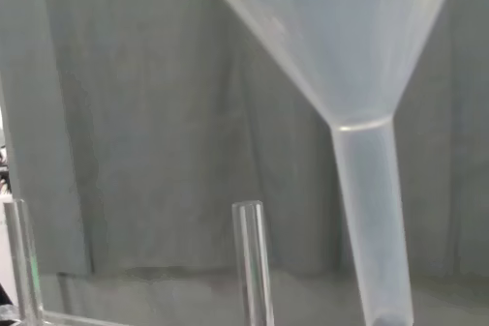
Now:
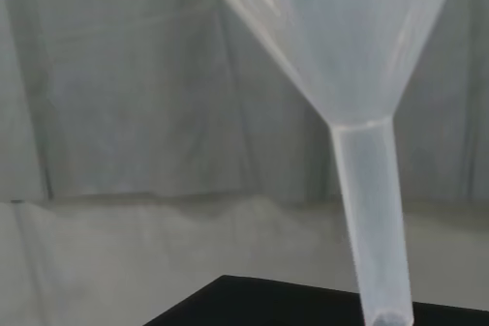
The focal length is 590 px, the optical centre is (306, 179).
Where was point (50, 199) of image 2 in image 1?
[93, 272]
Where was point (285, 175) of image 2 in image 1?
[306, 252]
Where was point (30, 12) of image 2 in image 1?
[90, 116]
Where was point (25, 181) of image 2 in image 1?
[72, 259]
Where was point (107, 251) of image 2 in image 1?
[141, 321]
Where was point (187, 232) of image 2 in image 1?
[215, 303]
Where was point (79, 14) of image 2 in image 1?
[134, 120]
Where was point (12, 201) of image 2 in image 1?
[58, 274]
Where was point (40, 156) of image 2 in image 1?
[88, 236]
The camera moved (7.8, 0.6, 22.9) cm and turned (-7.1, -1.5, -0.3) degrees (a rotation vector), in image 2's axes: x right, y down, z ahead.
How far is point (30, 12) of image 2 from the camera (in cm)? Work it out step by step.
Same point in image 1: (90, 116)
Lens distortion: small
Without the rotation = (90, 116) rotated by (7.1, 1.5, 0.3) degrees = (104, 40)
Parallax in x = 104 - 30 = 74 px
Pixels from centre = 104 - 306 = -202 px
Depth = (focal length * move right - pixels from centre * move ahead) / parallax = (590 * 7.8 - (-202) * 22.9) / 74 = (4602 - (-4625.8)) / 74 = 9227.8 / 74 = 124.7 cm
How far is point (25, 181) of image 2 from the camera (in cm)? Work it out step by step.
Same point in image 1: (72, 259)
Lens distortion: small
Without the rotation = (72, 259) rotated by (7.1, 1.5, 0.3) degrees = (91, 184)
Parallax in x = 91 - 25 = 66 px
Pixels from centre = 91 - 306 = -215 px
Depth = (focal length * move right - pixels from centre * move ahead) / parallax = (590 * 7.8 - (-215) * 22.9) / 66 = (4602 - (-4923.5)) / 66 = 9525.5 / 66 = 144.3 cm
